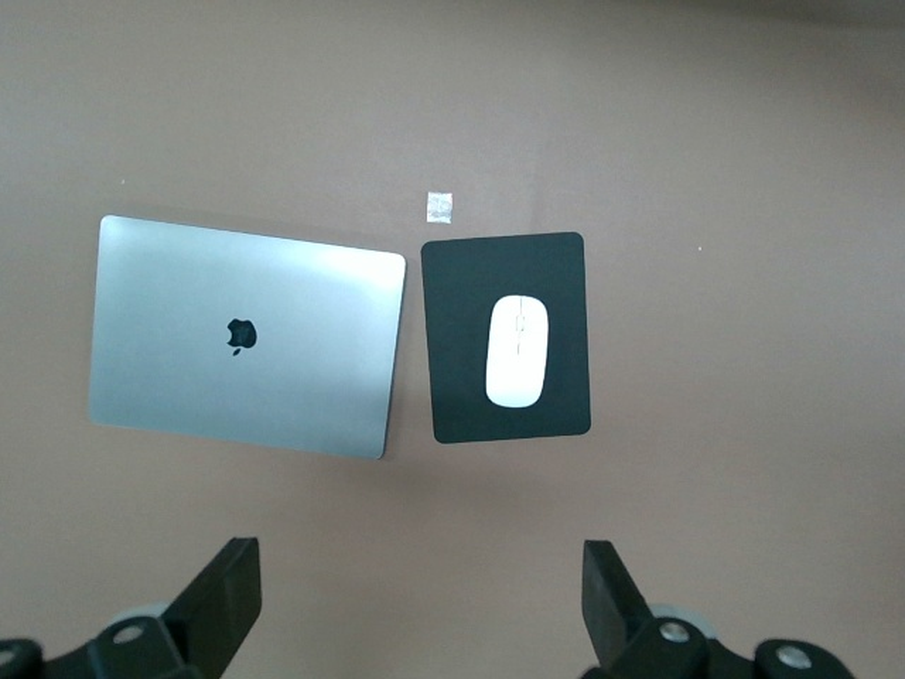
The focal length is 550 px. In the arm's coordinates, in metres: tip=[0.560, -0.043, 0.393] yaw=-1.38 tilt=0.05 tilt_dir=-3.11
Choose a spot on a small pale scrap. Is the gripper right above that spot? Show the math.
Small pale scrap: at (440, 205)
Going straight down, the gripper lands at: (450, 354)
Error right in the image ≈ -0.006 m
Error up in the image ≈ 0.149 m
Image right, in the arm's axes = (cos(yaw), sin(yaw)) = (cos(-1.38), sin(-1.38)) = (0.190, -0.982)
Image up, in the arm's axes = (-sin(yaw), cos(yaw)) = (0.982, 0.190)
Move = error right × image right + error up × image up = -0.006 × (0.190, -0.982) + 0.149 × (0.982, 0.190) = (0.145, 0.034) m
New position = tip + move = (0.560, -0.043) + (0.145, 0.034) = (0.705, -0.009) m
Length of the move = √(0.145² + 0.034²) = 0.149 m
Lined up (within 0.02 m)? 0.149 ≥ 0.02, so no
